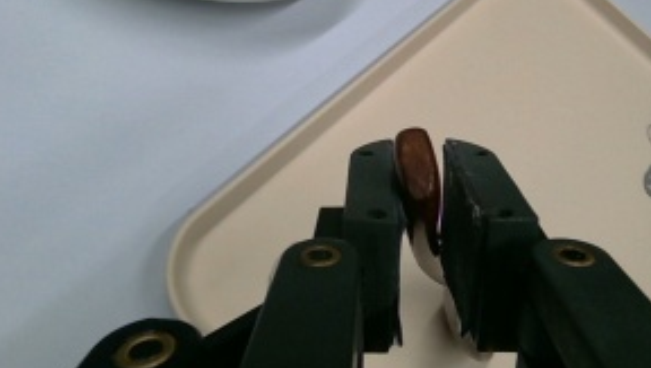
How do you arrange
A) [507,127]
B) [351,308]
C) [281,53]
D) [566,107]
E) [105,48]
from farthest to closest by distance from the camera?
[566,107], [507,127], [281,53], [105,48], [351,308]

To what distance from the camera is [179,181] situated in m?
0.23

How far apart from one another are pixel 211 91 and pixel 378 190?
17.8 cm

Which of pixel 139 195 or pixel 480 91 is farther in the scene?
pixel 480 91

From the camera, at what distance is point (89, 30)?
24.5cm

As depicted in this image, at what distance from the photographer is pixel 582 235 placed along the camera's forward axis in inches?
10.66

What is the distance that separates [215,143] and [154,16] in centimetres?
7.7

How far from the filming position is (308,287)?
2.62 inches

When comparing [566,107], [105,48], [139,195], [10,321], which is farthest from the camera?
[566,107]

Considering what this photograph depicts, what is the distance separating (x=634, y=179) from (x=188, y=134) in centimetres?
27.6

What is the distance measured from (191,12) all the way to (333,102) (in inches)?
3.54

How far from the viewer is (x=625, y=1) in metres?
0.39

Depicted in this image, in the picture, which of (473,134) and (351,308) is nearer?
(351,308)

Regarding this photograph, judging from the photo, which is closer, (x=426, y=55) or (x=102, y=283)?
(x=102, y=283)

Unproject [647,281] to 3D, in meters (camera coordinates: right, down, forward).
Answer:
(0.191, 0.058, 0.270)

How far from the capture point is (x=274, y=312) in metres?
0.06

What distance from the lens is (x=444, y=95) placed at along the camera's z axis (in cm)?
28.6

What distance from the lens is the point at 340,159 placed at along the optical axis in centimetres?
25.0

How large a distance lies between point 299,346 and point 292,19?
9.96 inches

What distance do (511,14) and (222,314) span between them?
0.920 feet

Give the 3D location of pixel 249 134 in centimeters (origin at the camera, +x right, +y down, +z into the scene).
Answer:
(-3.6, -2.4, 24.4)

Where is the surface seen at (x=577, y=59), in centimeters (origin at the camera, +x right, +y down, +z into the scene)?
(18.4, -9.1, 33.8)

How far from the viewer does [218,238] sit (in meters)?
0.22
